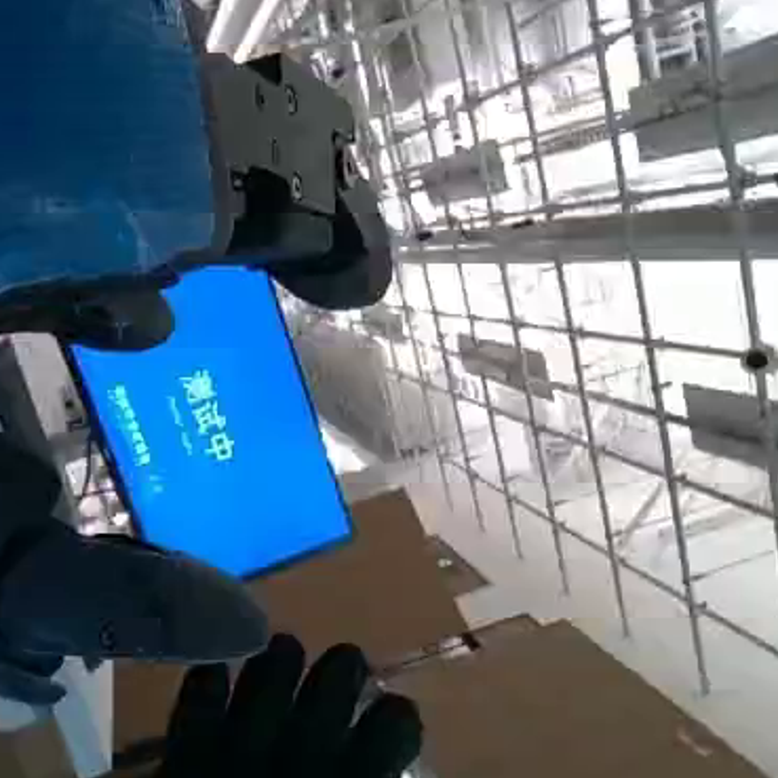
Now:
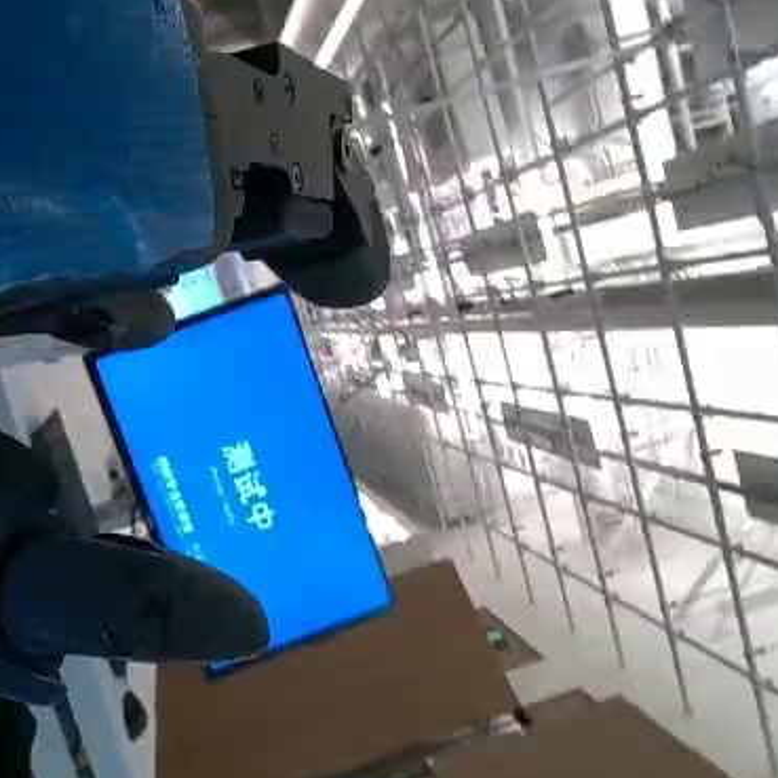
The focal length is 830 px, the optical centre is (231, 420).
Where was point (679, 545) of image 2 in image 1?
[626, 475]
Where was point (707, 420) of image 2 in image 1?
[659, 353]
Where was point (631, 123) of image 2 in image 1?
[599, 49]
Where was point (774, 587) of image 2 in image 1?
[714, 515]
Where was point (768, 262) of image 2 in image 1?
[728, 195]
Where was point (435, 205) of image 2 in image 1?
[397, 131]
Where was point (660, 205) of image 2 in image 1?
[624, 135]
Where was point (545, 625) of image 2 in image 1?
[493, 552]
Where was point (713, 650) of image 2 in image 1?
[653, 576]
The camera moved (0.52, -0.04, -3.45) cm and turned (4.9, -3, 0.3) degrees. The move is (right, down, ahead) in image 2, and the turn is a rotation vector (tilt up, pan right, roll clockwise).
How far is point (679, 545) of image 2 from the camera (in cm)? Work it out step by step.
In image 1: (626, 475)
Lens distortion: small
Corrected for the turn = (626, 475) rotated by (-4.9, 3, -0.3) degrees = (685, 547)
Shift in x = 685 - 679 = 6 px, too small to triangulate
Depth ≈ 390.0 cm
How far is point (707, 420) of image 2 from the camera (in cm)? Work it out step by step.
In image 1: (659, 353)
Lens distortion: small
Corrected for the turn = (659, 353) rotated by (-4.9, 3, -0.3) degrees = (714, 421)
Shift in x = 714 - 707 = 7 px, too small to triangulate
Depth ≈ 352.2 cm
